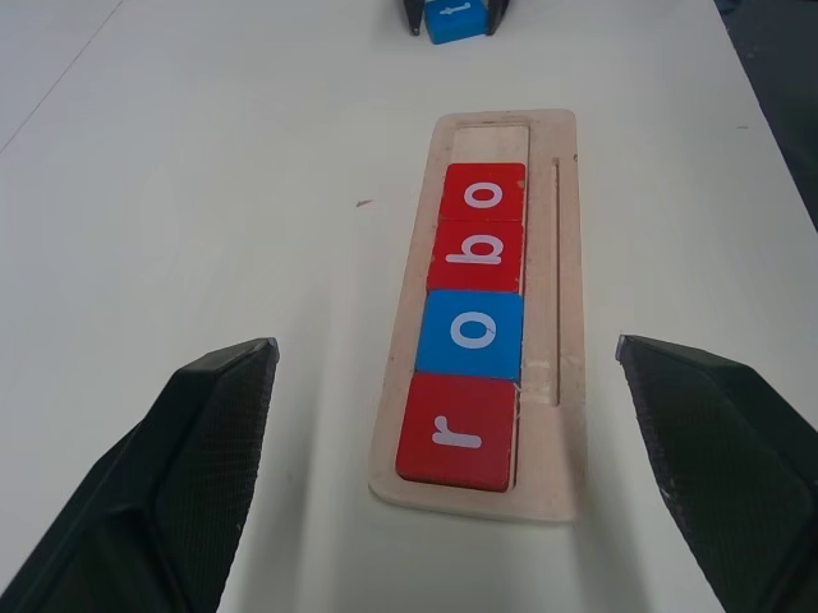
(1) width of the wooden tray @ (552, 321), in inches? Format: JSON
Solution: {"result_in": 2.2}
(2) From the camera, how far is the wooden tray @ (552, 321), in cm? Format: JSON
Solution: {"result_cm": 14.7}
